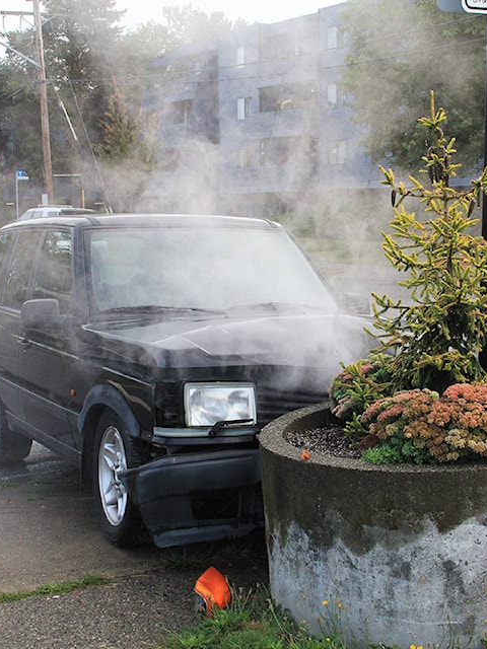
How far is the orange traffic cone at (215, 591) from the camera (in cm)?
387.5
